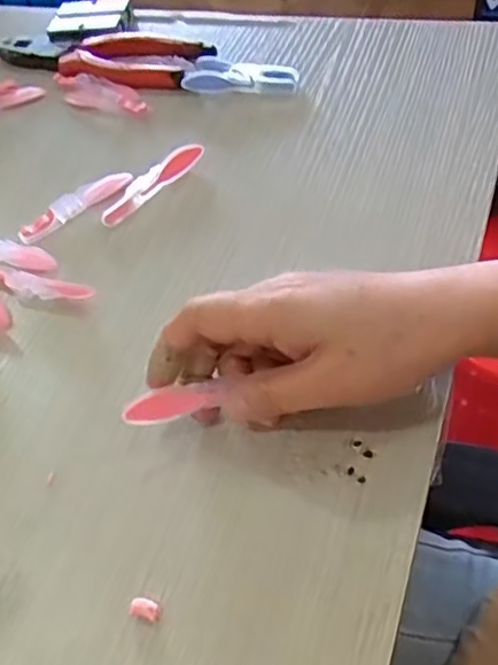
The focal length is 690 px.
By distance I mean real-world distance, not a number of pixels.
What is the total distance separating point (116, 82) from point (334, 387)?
0.344m

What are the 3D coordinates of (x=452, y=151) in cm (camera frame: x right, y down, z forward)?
(12.3, -10.9, 41.4)

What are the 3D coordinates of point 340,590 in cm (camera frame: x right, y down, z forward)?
(3.6, 10.1, 27.8)

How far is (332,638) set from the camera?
26.9 centimetres

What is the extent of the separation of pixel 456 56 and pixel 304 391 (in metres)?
0.306

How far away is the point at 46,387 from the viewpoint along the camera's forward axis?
368 mm

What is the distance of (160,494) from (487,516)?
0.657ft

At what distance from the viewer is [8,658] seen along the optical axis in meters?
0.292

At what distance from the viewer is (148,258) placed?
41.5 centimetres

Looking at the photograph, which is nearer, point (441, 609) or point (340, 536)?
point (340, 536)

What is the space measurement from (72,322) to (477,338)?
22.4 cm

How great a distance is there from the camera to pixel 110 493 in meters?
0.325

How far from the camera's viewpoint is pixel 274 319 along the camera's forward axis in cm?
28.0

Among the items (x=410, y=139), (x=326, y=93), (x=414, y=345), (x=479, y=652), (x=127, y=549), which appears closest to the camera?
(x=414, y=345)

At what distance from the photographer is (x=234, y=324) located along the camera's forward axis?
28.9 cm

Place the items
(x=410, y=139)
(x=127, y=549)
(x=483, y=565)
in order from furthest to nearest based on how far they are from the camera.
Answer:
(x=410, y=139)
(x=483, y=565)
(x=127, y=549)

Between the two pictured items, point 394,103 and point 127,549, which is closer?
point 127,549

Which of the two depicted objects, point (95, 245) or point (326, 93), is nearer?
point (95, 245)

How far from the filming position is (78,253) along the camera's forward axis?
421 millimetres

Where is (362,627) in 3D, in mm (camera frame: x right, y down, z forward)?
(43, 112, 270)

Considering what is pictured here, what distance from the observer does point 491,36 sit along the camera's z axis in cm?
48.0

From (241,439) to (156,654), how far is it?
0.095 metres

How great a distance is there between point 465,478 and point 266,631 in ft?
0.610
